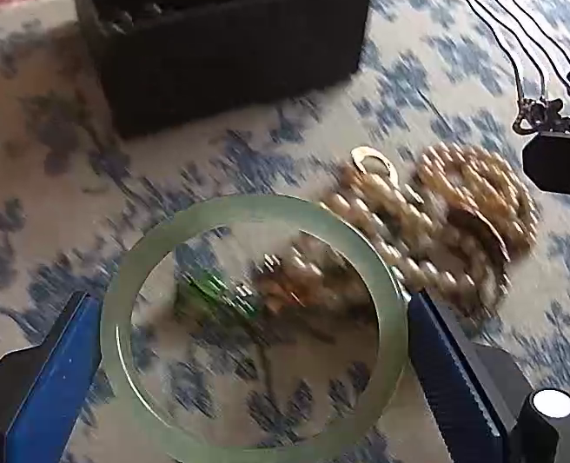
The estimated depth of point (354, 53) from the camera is 25 cm.
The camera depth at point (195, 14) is 20 cm.
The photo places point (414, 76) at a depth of 28 cm.
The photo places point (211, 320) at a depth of 18 cm.
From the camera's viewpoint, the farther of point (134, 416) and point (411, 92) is point (411, 92).
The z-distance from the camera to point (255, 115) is 25 cm.
